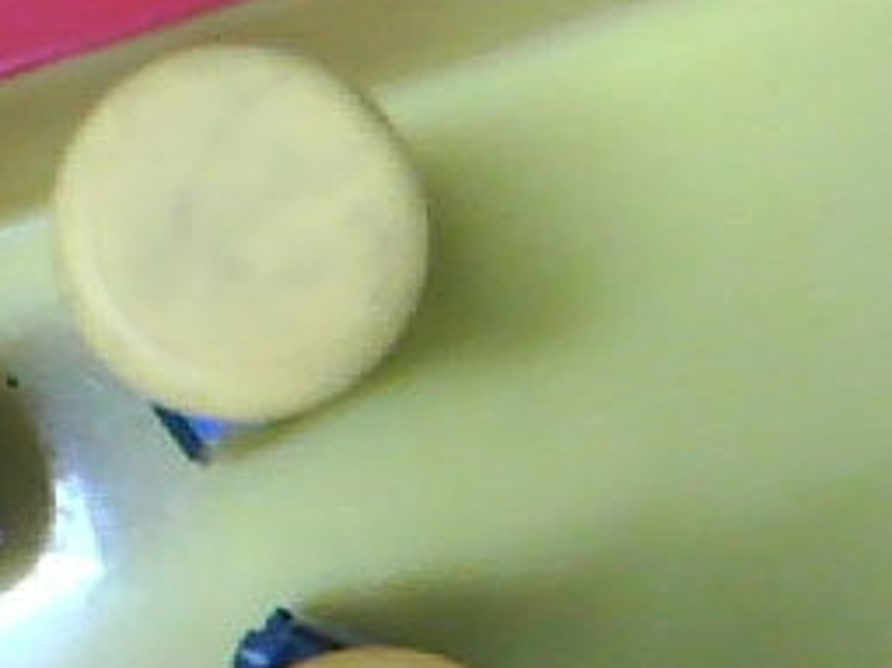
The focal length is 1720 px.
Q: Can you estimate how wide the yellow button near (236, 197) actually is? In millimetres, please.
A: 37 mm
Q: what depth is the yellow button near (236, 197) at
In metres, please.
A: 0.173 m
